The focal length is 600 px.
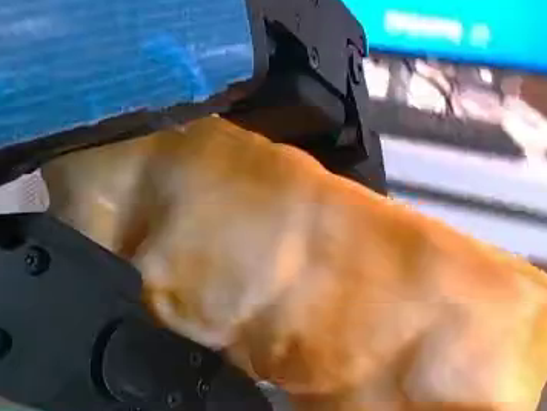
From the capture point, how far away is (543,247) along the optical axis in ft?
3.449

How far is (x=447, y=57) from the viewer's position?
107.9 centimetres

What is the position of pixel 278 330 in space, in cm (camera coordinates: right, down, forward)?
(0.1, 2.0, 9.7)

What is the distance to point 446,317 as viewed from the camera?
95 mm

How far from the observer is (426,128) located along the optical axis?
1.096 m

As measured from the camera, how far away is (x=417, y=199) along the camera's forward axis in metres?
1.037

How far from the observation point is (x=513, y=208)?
3.418 feet

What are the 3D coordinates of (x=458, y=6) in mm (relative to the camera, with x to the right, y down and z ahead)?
(312, -332, 1047)

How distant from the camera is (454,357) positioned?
0.093 metres

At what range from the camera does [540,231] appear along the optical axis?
1043 millimetres

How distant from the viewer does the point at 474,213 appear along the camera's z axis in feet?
3.415
